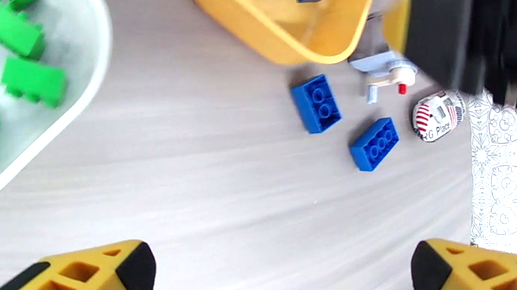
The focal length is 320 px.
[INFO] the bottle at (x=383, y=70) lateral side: right
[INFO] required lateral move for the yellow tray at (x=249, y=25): left
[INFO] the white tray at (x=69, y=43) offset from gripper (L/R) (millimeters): left by 152
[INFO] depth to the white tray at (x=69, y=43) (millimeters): 191
